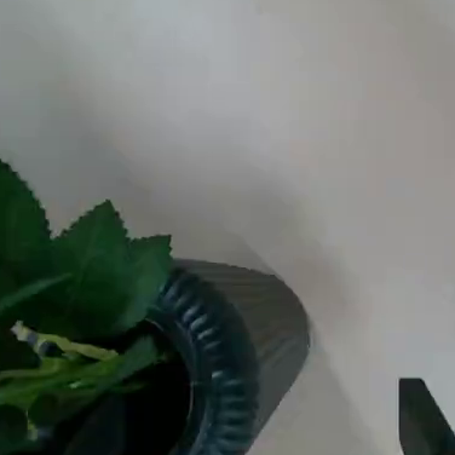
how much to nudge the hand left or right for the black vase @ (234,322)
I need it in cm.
1.4 cm left
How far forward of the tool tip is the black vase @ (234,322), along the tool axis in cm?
3.2 cm
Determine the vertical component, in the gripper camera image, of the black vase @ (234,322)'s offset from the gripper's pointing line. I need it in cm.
1.0 cm up
